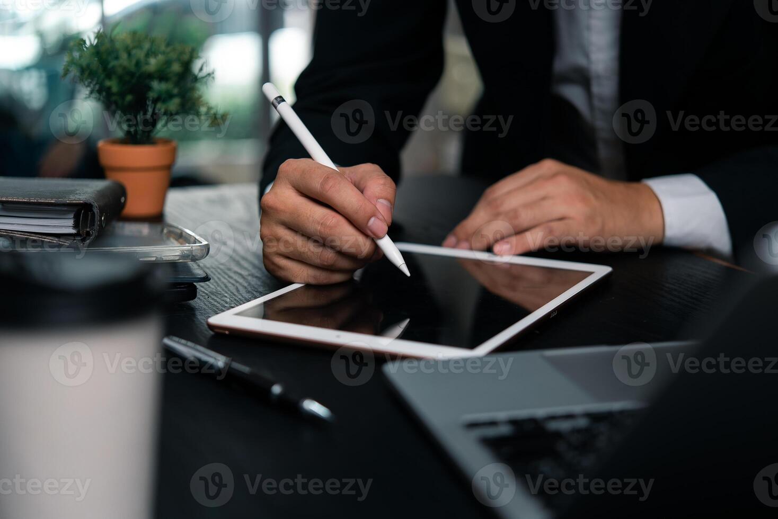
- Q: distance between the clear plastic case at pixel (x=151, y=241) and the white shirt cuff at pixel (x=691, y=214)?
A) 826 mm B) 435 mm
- B) 435 mm
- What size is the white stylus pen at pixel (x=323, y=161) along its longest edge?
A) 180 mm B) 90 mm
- A) 180 mm
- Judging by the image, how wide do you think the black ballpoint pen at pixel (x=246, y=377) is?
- 11 mm
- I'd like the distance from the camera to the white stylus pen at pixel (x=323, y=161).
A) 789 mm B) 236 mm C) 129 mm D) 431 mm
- A) 789 mm
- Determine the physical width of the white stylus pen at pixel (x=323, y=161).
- 9 mm
